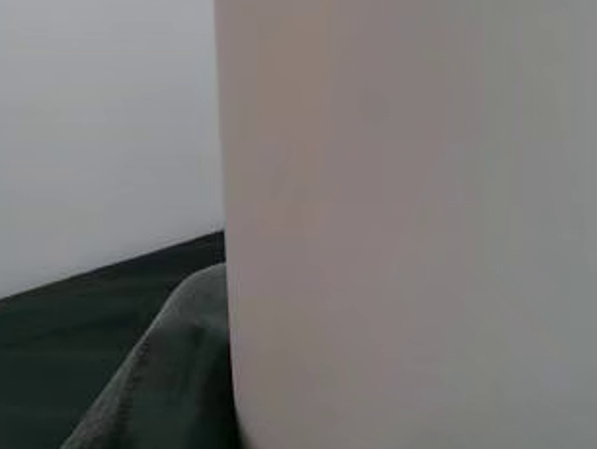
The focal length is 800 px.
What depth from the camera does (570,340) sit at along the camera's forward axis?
5.6 cm

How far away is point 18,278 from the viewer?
0.58 meters

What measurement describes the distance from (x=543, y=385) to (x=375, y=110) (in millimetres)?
23

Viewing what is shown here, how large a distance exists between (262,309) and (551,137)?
0.080 ft

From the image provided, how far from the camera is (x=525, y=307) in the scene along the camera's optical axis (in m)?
0.06

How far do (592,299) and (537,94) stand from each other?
15 millimetres

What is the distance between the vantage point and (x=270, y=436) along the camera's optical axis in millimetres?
62

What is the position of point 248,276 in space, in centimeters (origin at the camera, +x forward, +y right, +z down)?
(6.0, -0.4, 0.4)

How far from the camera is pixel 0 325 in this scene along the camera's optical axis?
0.54m

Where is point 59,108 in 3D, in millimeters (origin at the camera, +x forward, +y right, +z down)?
(558, -166, -81)

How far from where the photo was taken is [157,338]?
0.230ft

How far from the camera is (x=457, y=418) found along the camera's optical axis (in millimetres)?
56

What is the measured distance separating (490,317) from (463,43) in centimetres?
1.9

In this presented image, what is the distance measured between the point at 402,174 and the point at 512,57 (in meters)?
0.01

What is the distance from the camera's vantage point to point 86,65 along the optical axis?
564 millimetres

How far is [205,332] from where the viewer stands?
70mm

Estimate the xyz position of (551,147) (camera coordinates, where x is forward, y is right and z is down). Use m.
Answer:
(0.052, 0.017, -0.005)

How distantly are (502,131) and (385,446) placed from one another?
0.079 feet
